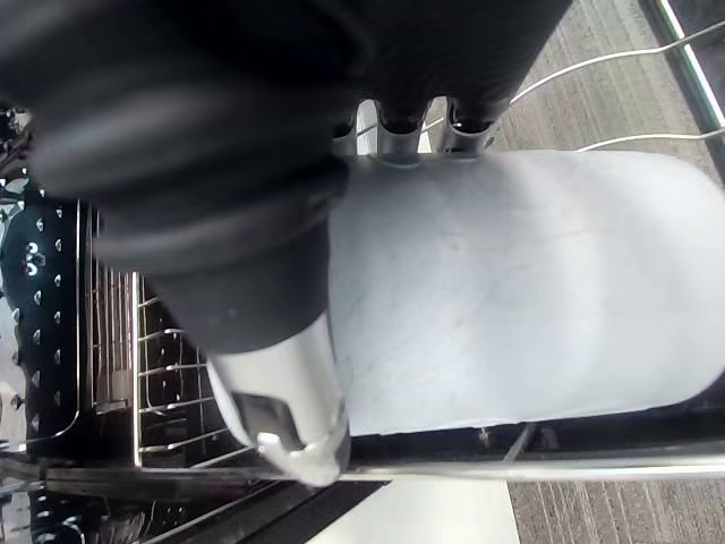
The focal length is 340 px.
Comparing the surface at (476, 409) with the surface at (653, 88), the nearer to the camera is the surface at (476, 409).
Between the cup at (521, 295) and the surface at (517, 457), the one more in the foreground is the cup at (521, 295).
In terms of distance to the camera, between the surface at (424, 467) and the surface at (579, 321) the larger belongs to the surface at (424, 467).
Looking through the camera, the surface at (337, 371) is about 9.0 centimetres away.
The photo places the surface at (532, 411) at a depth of 9.8 centimetres.
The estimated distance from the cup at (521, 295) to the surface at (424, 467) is 6.7 centimetres.
